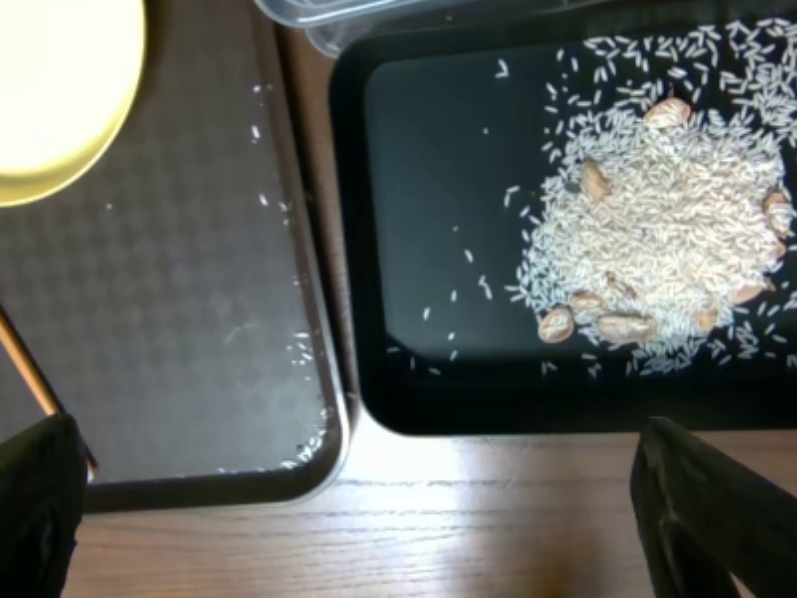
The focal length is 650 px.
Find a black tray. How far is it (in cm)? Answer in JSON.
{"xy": [429, 172], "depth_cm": 32.2}
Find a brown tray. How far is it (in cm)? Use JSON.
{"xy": [150, 272], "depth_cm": 35.6}
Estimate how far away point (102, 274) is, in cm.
36.1
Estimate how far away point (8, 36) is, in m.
0.34
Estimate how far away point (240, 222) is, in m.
0.34
